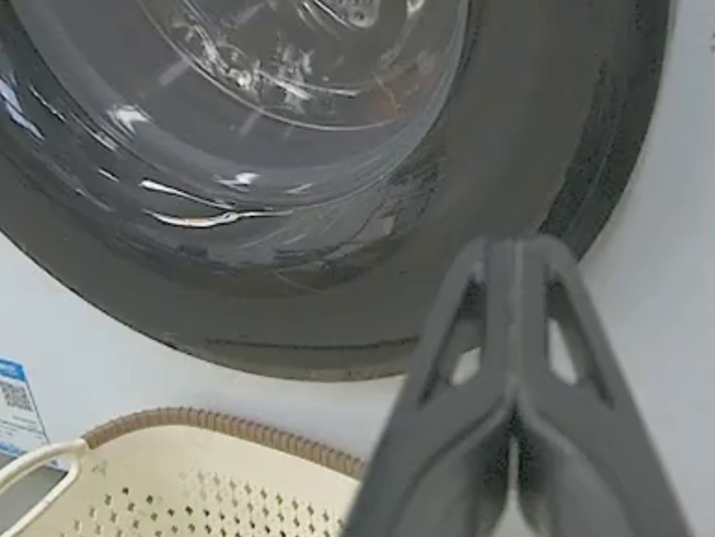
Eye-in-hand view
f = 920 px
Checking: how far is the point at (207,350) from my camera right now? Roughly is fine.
About 23 inches.
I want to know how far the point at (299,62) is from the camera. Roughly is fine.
It's roughly 21 inches from the lens.
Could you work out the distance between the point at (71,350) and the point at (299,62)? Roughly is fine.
Around 12 inches, point to point.
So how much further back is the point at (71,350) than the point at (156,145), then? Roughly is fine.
Depth difference is 5 inches.
